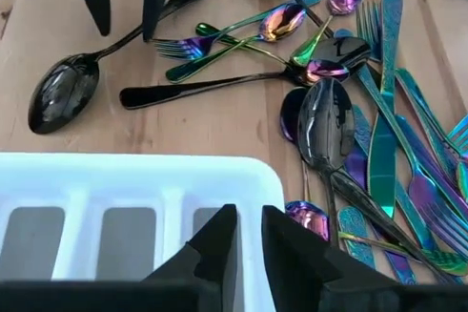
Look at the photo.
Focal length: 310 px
Operator: Going by the photo, to move the dark spoon at (65, 89) to where the dark handle at (137, 96) is, would you go right or left?
A: right
B: left
Robot: A
Operator: Would the gripper's fingertips pass the dark spoon at (65, 89) on a forward move of 7 centimeters?
A: Yes
B: No
Robot: B
Operator: do the fingertips overshoot the dark handle at (137, 96) when the gripper goes 6 centimeters forward?
A: Yes
B: No
Robot: B
